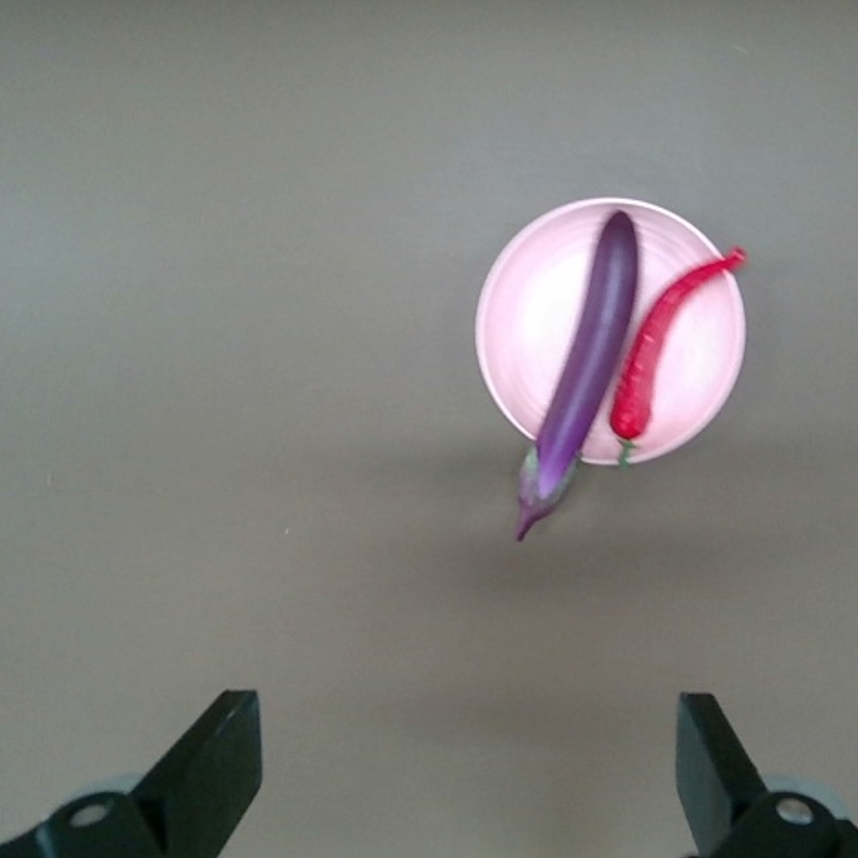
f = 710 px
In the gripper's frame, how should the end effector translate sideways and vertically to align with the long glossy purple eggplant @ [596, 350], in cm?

Right: 6.8 cm / up: 9.7 cm

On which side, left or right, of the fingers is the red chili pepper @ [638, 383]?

Right

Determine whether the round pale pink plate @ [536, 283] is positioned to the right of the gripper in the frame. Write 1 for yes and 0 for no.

1

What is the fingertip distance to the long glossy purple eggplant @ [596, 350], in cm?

37.8 cm

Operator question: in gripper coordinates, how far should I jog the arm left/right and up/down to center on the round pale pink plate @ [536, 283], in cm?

Right: 2.5 cm / up: 15.0 cm

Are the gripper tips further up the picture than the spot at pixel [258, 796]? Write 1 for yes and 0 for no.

1

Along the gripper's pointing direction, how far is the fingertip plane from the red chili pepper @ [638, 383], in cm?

37.5 cm

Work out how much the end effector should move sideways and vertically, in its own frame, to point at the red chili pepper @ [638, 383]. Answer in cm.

Right: 10.2 cm / up: 7.3 cm

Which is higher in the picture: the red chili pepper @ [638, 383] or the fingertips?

The red chili pepper @ [638, 383]

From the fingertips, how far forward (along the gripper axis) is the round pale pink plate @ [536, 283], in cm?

39.1 cm

